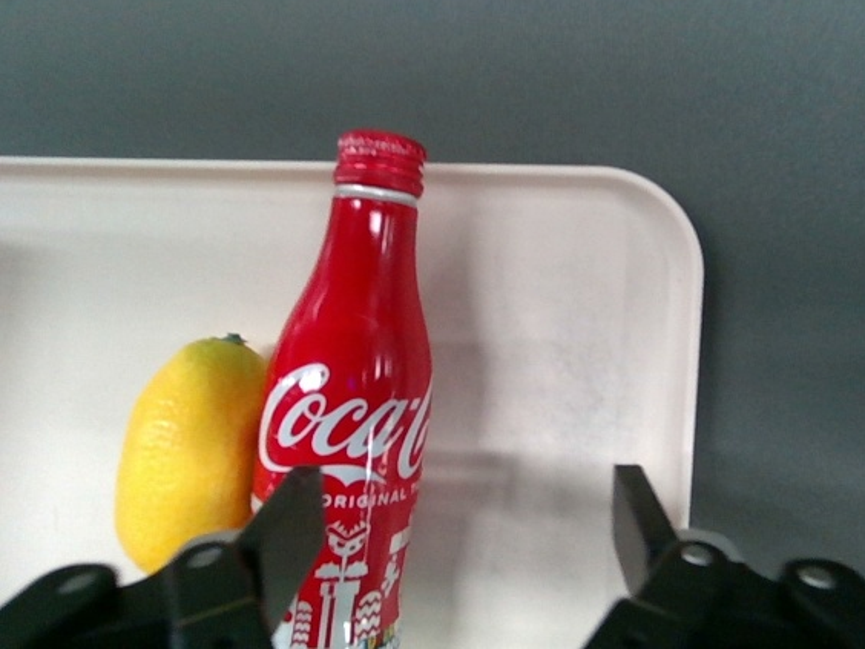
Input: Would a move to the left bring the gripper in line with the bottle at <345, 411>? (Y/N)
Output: Y
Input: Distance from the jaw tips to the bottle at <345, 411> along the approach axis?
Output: About 1.0 cm
